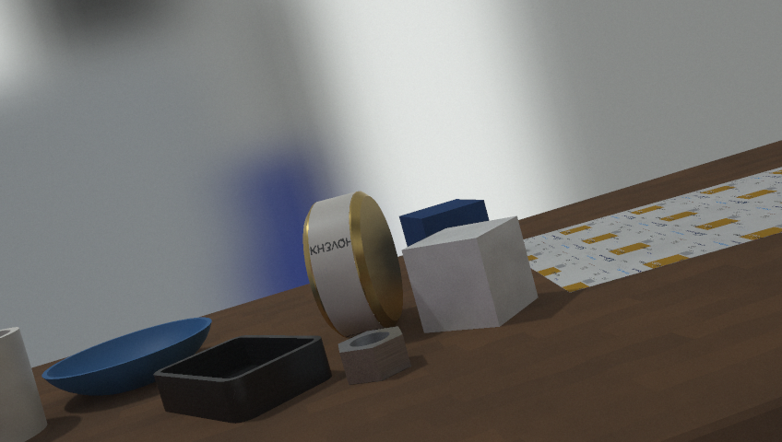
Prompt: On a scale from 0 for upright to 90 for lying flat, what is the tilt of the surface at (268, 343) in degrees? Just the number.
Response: 1

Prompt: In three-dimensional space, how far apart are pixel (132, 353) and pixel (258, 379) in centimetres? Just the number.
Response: 22.4

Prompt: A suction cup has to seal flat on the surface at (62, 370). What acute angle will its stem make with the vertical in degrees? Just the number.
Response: 56

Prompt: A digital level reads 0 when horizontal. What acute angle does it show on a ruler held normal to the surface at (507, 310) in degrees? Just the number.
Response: 0

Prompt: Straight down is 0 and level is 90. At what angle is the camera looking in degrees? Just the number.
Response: 84

